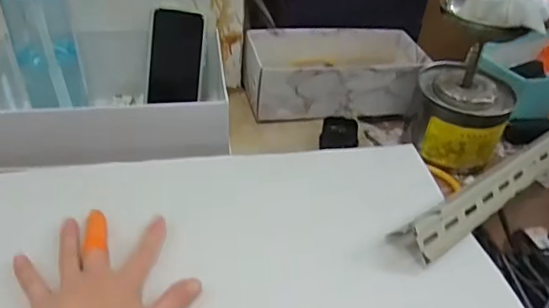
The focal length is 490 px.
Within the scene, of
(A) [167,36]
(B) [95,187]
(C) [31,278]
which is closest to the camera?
(C) [31,278]

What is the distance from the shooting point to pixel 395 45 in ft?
2.667

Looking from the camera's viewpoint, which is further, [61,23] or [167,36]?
[167,36]

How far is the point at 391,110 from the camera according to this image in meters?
0.755

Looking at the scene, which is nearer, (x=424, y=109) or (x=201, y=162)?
(x=201, y=162)

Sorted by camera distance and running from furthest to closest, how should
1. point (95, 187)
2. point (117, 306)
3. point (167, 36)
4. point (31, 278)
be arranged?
point (167, 36)
point (95, 187)
point (31, 278)
point (117, 306)

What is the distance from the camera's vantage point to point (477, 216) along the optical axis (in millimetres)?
501

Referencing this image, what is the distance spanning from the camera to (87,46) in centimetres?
69.8

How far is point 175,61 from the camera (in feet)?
2.322

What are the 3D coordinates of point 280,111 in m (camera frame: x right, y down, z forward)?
(0.009, -0.063, 0.732)

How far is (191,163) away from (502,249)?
1.300 feet

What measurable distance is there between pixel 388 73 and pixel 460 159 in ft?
0.542

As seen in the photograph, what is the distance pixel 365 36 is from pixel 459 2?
0.628ft

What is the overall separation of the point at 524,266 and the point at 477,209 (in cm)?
13.2

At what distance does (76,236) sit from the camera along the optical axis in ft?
1.434

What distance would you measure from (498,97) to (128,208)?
522 millimetres

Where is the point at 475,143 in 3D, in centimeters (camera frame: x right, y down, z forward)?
(28.1, -1.5, 68.9)

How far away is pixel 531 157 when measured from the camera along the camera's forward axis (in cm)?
59.2

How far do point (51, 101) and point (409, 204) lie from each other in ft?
1.638

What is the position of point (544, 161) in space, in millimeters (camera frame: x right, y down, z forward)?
(337, 10, 614)

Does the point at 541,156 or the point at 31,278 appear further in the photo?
the point at 541,156

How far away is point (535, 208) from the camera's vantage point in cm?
68.7

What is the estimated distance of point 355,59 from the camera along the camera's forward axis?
82.4 cm
